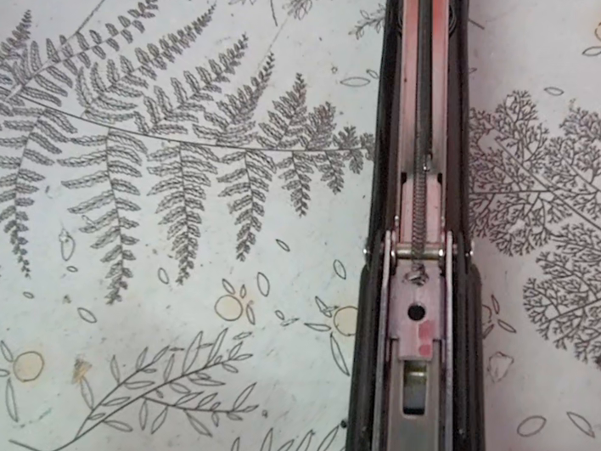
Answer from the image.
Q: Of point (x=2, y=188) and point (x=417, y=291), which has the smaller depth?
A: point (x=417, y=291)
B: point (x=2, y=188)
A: A
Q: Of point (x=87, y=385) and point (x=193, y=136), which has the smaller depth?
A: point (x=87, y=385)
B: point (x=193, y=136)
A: A
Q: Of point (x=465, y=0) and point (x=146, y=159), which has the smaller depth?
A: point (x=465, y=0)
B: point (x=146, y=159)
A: A
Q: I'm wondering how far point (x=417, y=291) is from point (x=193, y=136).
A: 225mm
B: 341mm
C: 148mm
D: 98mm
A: D
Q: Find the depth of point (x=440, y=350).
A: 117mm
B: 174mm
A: A
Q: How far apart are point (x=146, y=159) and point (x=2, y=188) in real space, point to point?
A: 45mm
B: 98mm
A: A
